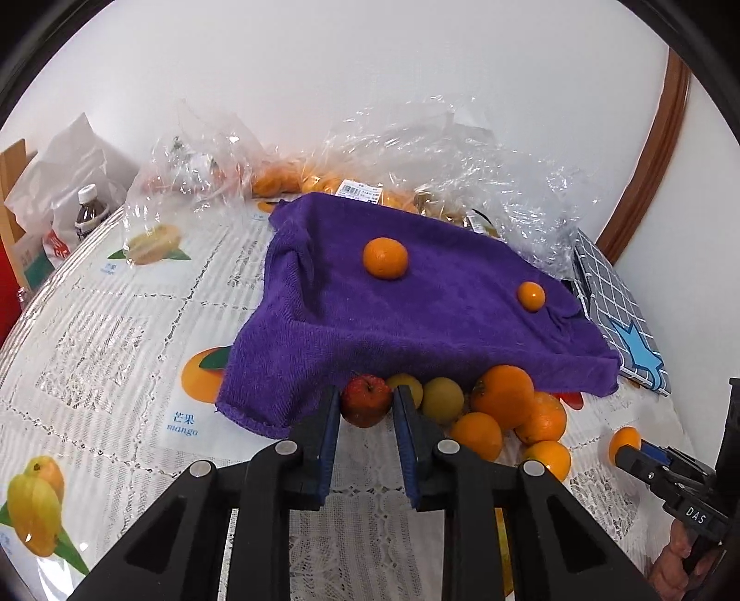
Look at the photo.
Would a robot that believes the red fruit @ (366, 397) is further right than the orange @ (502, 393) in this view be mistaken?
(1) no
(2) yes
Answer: (2) yes
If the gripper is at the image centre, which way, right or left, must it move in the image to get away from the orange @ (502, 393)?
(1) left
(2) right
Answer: (1) left
